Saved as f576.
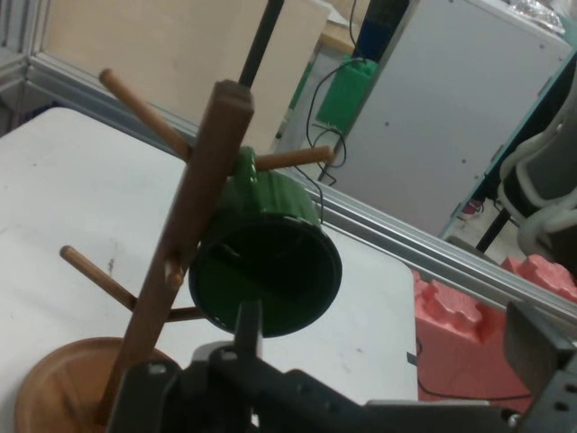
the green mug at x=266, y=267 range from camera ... 0.39 meters
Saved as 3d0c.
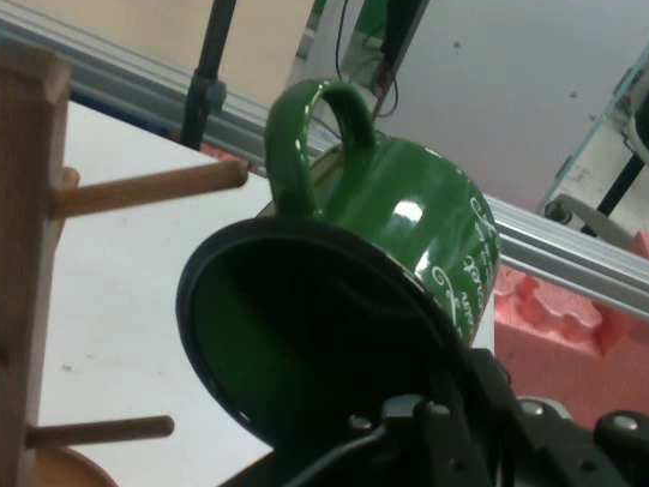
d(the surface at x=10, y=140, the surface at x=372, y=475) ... 0.12 meters
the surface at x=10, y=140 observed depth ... 0.19 meters
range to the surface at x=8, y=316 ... 0.23 meters
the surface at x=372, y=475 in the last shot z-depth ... 0.14 meters
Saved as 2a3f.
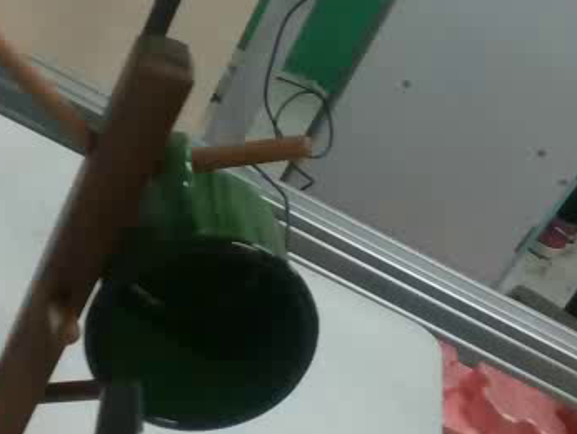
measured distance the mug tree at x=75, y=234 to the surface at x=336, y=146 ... 0.93 meters
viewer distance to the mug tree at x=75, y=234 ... 0.38 meters
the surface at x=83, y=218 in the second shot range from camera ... 0.62 meters
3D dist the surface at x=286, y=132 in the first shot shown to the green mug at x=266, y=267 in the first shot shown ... 0.84 meters
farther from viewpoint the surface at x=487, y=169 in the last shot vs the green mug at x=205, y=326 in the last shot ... the surface at x=487, y=169 in the last shot
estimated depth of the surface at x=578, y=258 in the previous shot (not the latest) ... 0.96 meters
